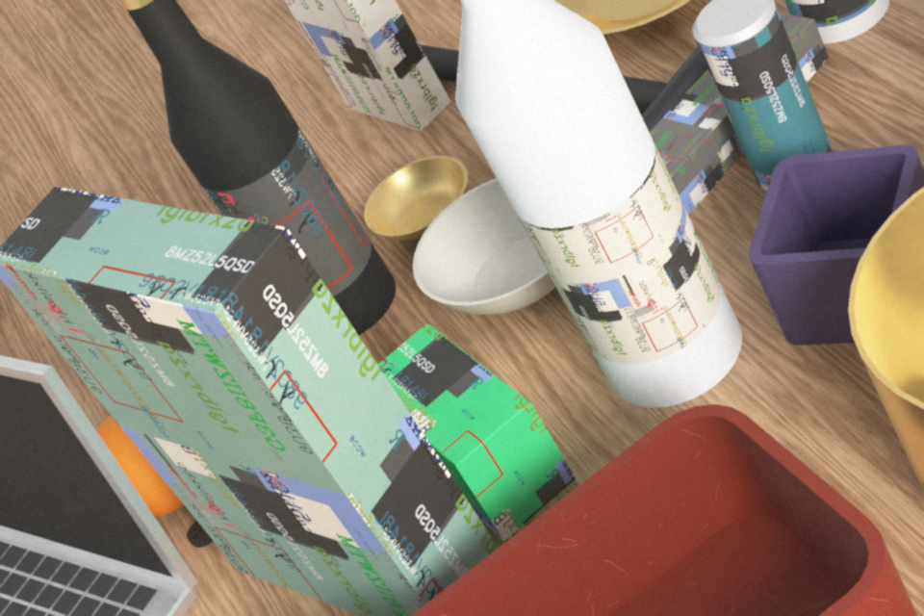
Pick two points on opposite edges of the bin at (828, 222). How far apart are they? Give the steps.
True size ≈ 11.6 cm
Edge pixels: (781, 329), (861, 149)
Apparent size = sqrt((861 - 781)^2 + (329 - 149)^2) = 197 px
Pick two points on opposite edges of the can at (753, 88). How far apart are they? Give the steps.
True size ≈ 5.1 cm
Edge pixels: (723, 102), (800, 69)
Apparent size = sqrt((800 - 723)^2 + (102 - 69)^2) = 84 px
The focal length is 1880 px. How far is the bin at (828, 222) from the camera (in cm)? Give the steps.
Distance = focal length * true size / apparent size = 1880 * 11.6 / 197 = 110.7 cm
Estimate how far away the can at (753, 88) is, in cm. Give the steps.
Distance = focal length * true size / apparent size = 1880 * 5.1 / 84 = 114.1 cm
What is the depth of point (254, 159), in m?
1.210
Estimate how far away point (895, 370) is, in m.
1.015
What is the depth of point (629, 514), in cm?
101.0
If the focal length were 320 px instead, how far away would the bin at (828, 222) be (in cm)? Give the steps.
Distance = focal length * true size / apparent size = 320 * 11.6 / 197 = 18.8 cm
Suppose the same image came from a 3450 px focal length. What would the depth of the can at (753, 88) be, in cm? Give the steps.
Distance = focal length * true size / apparent size = 3450 * 5.1 / 84 = 209.5 cm
